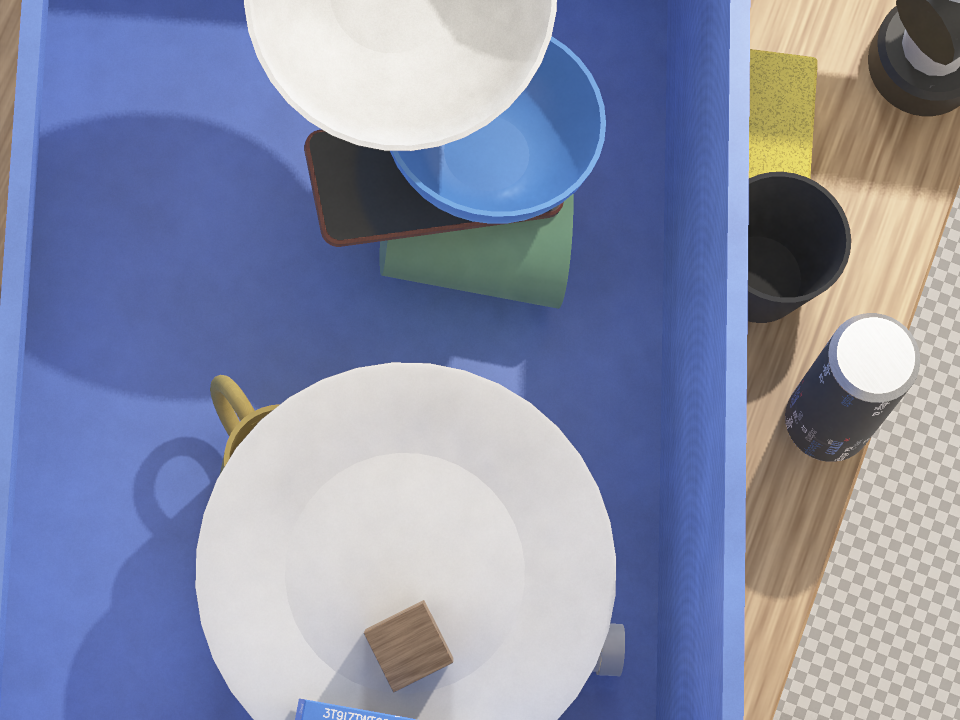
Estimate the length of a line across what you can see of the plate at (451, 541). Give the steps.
Actual span ≈ 23.0 cm
Opposite edges: (198, 541), (612, 541)
Span in the image = 612 - 198 = 414 px
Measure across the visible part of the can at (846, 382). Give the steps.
Actual span ≈ 5.2 cm
Opposite edges: (816, 359), (887, 415)
Span in the image = √((887 - 816)² + (415 - 359)²) = 90 px
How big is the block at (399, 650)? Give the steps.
Actual span ≈ 3.8 cm
Opposite edges: (378, 661), (439, 630)
Span in the image = √((439 - 378)² + (661 - 630)²) = 68 px
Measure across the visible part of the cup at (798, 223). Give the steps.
Actual span ≈ 8.2 cm
Opposite edges: (798, 307), (799, 175)
Span in the image = √((799 - 798)² + (307 - 175)²) = 132 px
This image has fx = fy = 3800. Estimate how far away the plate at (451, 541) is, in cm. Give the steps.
Depth = focal length × actual span / span in the image = 3800 × 23.0 / 414 = 211.1 cm
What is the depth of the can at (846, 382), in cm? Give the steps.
Depth = focal length × actual span / span in the image = 3800 × 5.2 / 90 = 219.6 cm
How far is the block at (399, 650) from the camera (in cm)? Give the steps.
Depth = focal length × actual span / span in the image = 3800 × 3.8 / 68 = 212.4 cm
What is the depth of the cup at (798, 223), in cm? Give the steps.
Depth = focal length × actual span / span in the image = 3800 × 8.2 / 132 = 236.1 cm
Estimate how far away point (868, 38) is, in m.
2.353
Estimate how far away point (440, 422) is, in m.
2.121
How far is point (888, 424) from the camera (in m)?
3.020
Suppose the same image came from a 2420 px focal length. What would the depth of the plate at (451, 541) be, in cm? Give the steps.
Depth = focal length × actual span / span in the image = 2420 × 23.0 / 414 = 134.4 cm
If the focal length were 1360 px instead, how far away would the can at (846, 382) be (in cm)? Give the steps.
Depth = focal length × actual span / span in the image = 1360 × 5.2 / 90 = 78.6 cm
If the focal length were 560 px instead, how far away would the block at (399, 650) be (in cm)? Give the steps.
Depth = focal length × actual span / span in the image = 560 × 3.8 / 68 = 31.3 cm
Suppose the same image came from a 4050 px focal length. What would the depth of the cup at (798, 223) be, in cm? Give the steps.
Depth = focal length × actual span / span in the image = 4050 × 8.2 / 132 = 251.6 cm
